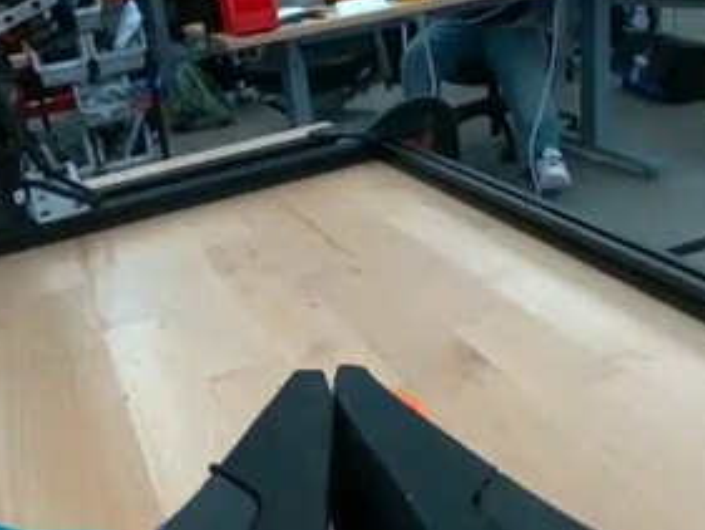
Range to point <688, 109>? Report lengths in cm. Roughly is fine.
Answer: The camera is 369 cm from point <688, 109>.
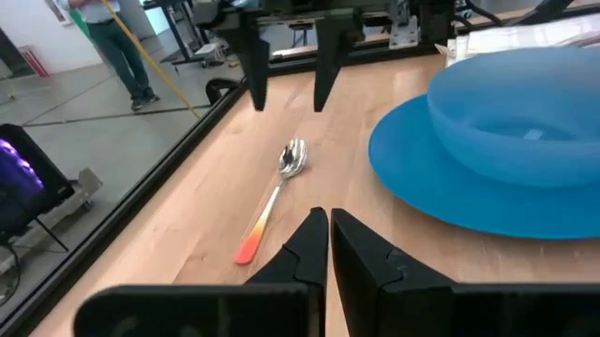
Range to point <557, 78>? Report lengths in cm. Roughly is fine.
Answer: The camera is 29 cm from point <557, 78>.
